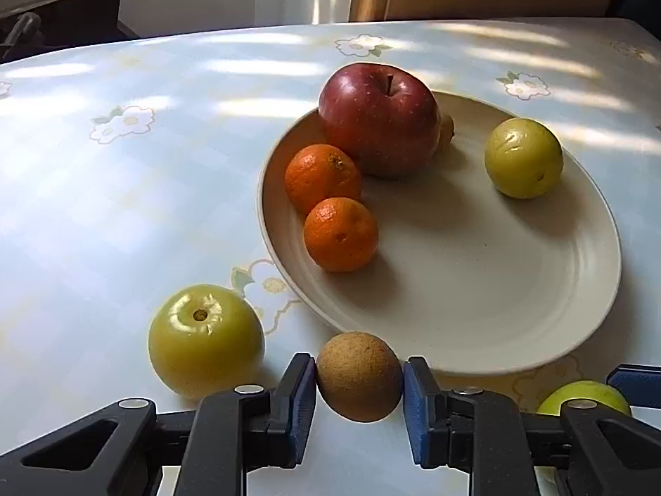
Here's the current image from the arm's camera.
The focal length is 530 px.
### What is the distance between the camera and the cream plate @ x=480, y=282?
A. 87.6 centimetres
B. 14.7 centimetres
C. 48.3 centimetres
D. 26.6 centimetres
D

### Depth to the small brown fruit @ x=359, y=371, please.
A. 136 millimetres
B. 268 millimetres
A

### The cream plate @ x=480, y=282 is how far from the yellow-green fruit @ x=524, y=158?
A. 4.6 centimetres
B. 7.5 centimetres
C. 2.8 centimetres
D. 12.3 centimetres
B

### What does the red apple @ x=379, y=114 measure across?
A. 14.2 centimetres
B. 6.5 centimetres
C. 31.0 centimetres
B

